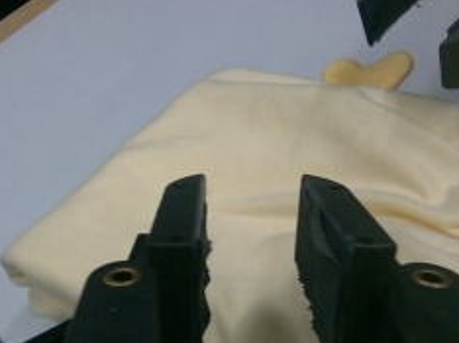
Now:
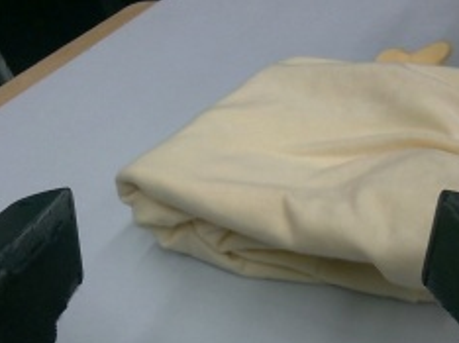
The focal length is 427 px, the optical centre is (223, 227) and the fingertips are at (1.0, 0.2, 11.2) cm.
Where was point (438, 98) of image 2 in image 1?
[406, 143]
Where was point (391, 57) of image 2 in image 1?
[342, 74]
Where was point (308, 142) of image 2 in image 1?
[248, 195]
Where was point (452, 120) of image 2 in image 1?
[425, 175]
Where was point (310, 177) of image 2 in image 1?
[252, 251]
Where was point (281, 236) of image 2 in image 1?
out of view
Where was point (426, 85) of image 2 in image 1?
[390, 122]
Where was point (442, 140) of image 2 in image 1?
[415, 205]
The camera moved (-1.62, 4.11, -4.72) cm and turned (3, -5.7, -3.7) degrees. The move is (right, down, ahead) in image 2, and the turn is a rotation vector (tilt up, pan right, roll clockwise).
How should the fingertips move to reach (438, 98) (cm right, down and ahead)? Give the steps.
Match in image 1: (406, 143)
Lens distortion: small
With the camera's turn undone = (406, 143) rotated by (-3, 5.7, 3.7) degrees = (462, 176)
Parallax in y = 176 − 98 = 78 px
Pixels from centre = 176 − 227 = -51 px
Depth = (focal length × move down − pixels from centre × move ahead) / parallax = (427 × 4.11 − (-51) × (-4.72)) / 78 = (1754.97 − 240.72) / 78 = 1514.25 / 78 = 19.4 cm
Right of the camera = (x − centre x) × depth / focal length = (438 − 223) × 19.4 / 427 = 9.8 cm
Down from the camera = (y − centre y) × depth / focal length = (98 − 227) × 19.4 / 427 = -5.9 cm
From the fingertips = (right, down, depth) − fingertips = (9.8, -5.9, 19.4) − (1.0, 0.2, 11.2) = (8.8, -6.1, 8.2) cm
Is that point where the fingertips would close? no
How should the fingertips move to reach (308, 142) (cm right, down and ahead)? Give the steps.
Match in image 1: (248, 195)
Lens distortion: small
With the camera's turn undone = (248, 195) rotated by (-3, 5.7, 3.7) degrees = (292, 220)
Parallax in y = 220 − 142 = 78 px
Pixels from centre = 220 − 227 = -7 px
Depth = (focal length × move down − pixels from centre × move ahead) / parallax = (427 × 4.11 − (-7) × (-4.72)) / 78 = (1754.97 − 33.04) / 78 = 1721.93 / 78 = 22.1 cm
Right of the camera = (x − centre x) × depth / focal length = (308 − 223) × 22.1 / 427 = 4.4 cm
Down from the camera = (y − centre y) × depth / focal length = (142 − 227) × 22.1 / 427 = -4.4 cm
From the fingertips = (right, down, depth) − fingertips = (4.4, -4.4, 22.1) − (1.0, 0.2, 11.2) = (3.4, -4.6, 10.9) cm
Is that point where the fingertips would close? no
